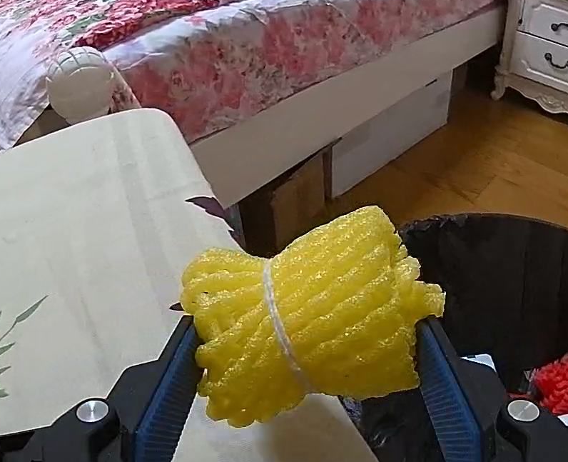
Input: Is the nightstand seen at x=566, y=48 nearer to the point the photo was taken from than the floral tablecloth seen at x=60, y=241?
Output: Nope.
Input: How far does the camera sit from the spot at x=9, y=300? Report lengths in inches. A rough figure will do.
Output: 8 in or so.
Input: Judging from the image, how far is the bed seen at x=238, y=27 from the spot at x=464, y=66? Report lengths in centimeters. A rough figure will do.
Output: About 132 cm.
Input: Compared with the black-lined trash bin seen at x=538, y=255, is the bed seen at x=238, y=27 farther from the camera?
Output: Yep.
